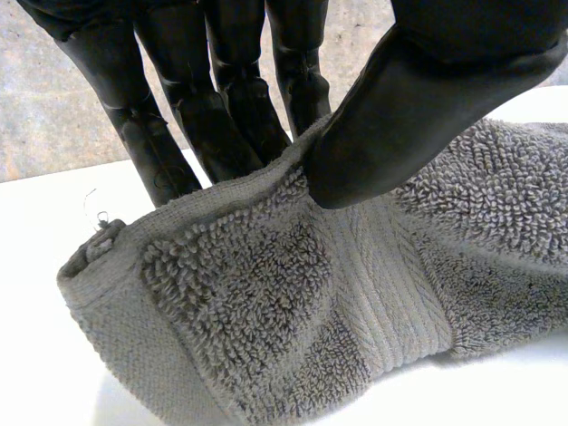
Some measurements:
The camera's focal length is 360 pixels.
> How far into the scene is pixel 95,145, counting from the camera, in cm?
About 58.9 centimetres
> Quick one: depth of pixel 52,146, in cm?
About 57.2 centimetres
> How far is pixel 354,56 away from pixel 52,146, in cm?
About 54.6 centimetres
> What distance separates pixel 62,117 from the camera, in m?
About 0.562 metres
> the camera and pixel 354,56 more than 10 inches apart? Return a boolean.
True
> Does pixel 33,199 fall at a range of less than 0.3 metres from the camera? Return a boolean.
False
